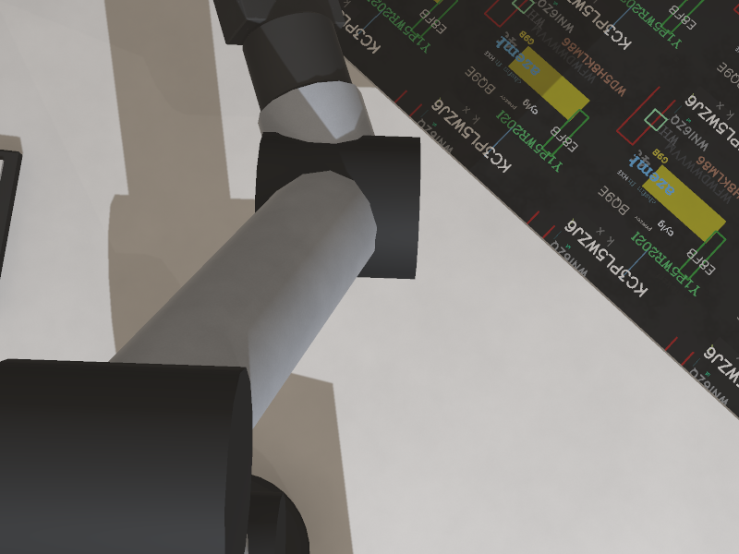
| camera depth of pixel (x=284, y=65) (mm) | 708 |
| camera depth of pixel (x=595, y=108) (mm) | 1729 |
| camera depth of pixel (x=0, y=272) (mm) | 871 |
